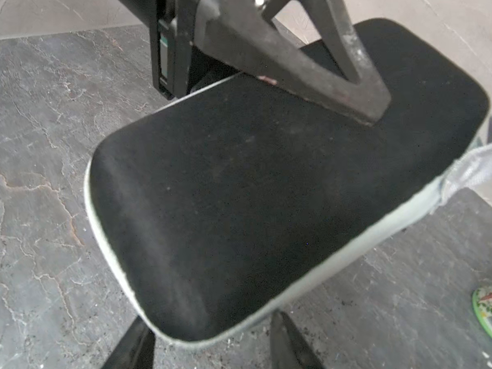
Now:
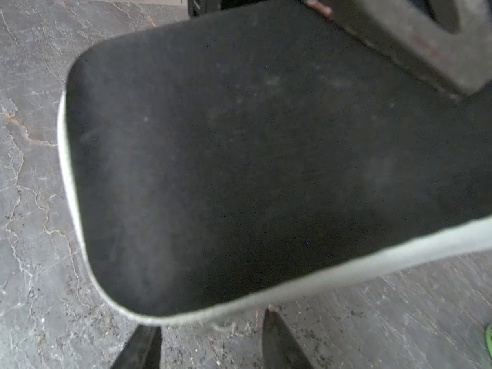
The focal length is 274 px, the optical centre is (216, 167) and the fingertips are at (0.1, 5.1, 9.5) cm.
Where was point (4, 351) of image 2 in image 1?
out of view
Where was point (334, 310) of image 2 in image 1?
[325, 303]
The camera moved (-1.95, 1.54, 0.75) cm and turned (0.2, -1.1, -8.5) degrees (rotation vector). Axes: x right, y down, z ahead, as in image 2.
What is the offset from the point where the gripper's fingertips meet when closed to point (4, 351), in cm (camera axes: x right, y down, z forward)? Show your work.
In image 1: out of view, so can't triangulate
Estimated depth ≈ 18.5 cm
Right of the camera ≈ -14.3 cm
Down from the camera ≈ 11.6 cm
From the fingertips = (right, down, depth) − fingertips = (-14.3, 11.6, 18.5) − (0.1, 5.1, 9.5) = (-14.4, 6.5, 9.0) cm
Is that point where the fingertips would close? no
